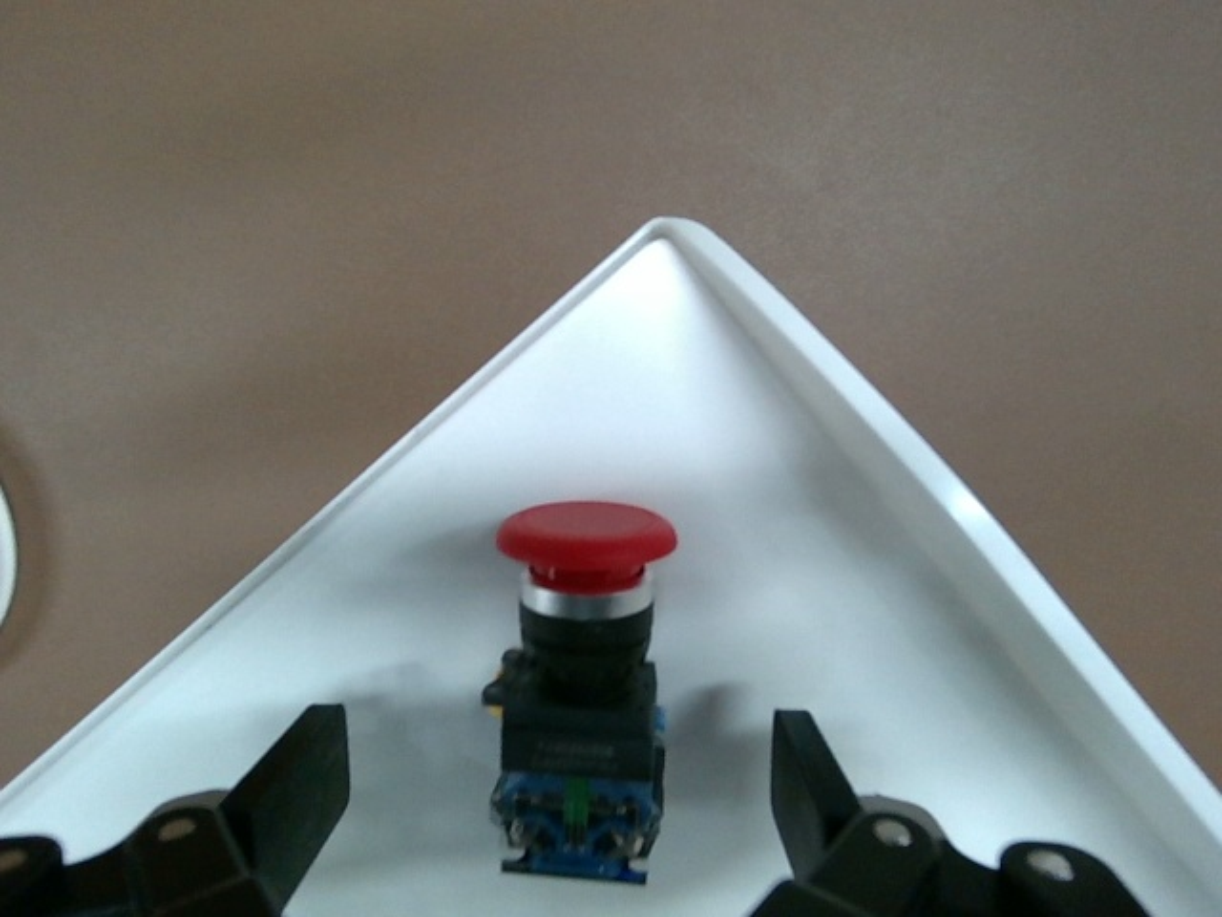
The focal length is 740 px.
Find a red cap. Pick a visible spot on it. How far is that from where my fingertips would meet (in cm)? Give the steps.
Where the fingertips would meet: at (567, 730), depth ≈ 16.4 cm
Red cap: at (583, 545), depth ≈ 15.7 cm
Forward = object depth − fingertip depth = 15.7 − 16.4 = -0.7 cm
Right of the fingertips ≈ 0.4 cm
Down from the fingertips ≈ -4.2 cm
Total distance = √(forward² + right² + down²) = √((-0.7)² + 0.4² + (-4.2)²) = 4.3 cm
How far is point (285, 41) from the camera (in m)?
0.312
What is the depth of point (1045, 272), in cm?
30.0
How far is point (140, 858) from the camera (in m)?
0.101
